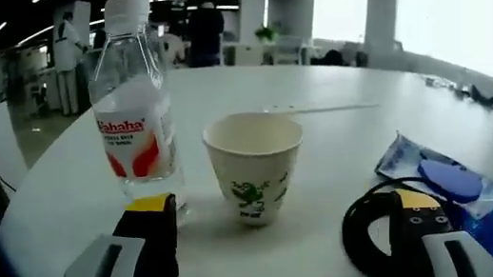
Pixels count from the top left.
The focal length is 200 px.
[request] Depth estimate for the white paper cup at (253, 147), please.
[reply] 177 millimeters from the camera.
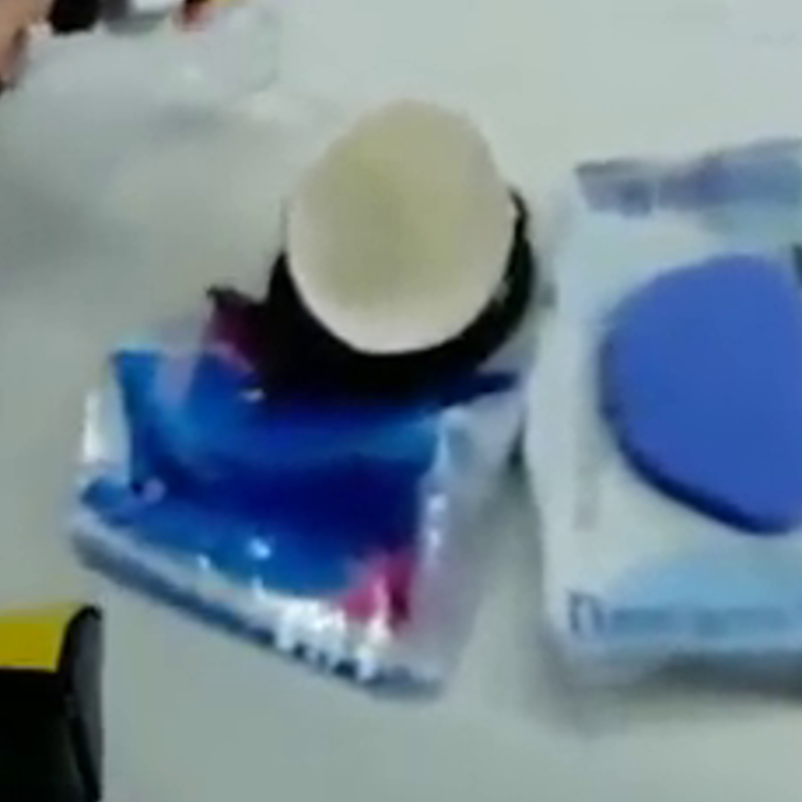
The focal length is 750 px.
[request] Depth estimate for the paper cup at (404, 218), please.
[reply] 223 millimeters from the camera.
